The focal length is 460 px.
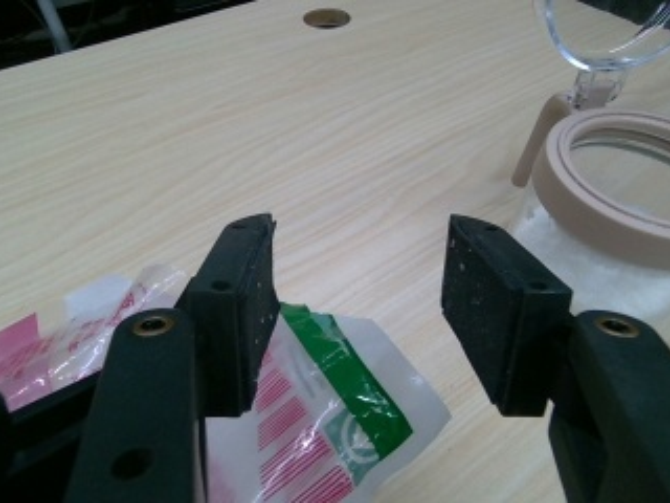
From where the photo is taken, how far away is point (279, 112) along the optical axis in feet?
1.179

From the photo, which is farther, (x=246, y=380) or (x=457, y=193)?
(x=457, y=193)

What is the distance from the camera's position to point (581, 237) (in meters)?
0.170

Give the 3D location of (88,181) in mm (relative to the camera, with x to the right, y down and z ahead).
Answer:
(-168, -48, 307)

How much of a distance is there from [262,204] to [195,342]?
0.227 meters

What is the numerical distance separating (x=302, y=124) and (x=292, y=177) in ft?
0.197

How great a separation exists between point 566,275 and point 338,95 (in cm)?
25.2

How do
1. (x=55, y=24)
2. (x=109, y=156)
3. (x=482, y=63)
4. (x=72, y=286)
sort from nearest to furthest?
(x=72, y=286) → (x=109, y=156) → (x=482, y=63) → (x=55, y=24)

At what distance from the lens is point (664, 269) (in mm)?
162

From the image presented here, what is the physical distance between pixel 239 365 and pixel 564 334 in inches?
2.22

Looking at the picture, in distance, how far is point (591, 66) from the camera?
189mm

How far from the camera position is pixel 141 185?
0.997 ft

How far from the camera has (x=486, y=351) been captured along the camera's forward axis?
3.54 inches

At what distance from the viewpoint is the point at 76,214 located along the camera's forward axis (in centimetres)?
28.7

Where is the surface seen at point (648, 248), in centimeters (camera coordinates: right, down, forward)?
(10.9, -0.1, 15.8)

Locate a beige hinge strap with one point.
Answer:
(539, 135)

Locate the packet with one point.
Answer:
(338, 409)

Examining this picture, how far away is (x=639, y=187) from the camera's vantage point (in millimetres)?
198

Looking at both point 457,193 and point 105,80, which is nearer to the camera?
point 457,193
